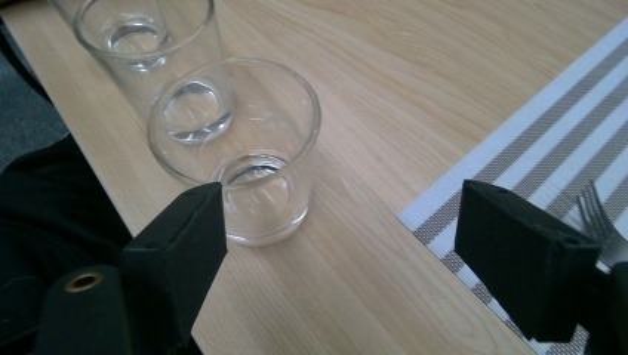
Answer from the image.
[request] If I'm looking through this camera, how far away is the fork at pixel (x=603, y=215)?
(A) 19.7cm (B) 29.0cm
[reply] (A) 19.7cm
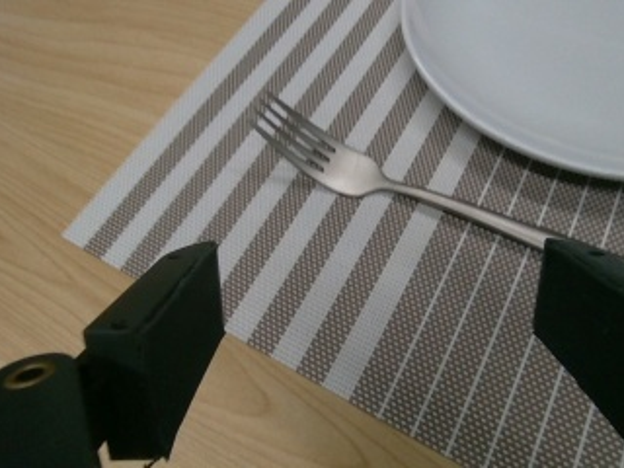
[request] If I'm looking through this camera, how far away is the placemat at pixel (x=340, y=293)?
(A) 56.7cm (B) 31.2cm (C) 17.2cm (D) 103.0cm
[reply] (C) 17.2cm
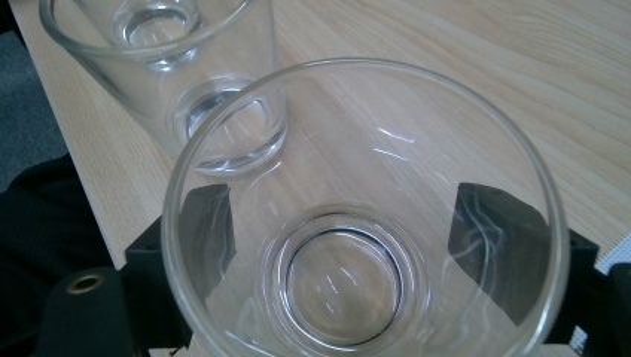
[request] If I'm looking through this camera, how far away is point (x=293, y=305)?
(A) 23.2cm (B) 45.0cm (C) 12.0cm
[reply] (C) 12.0cm
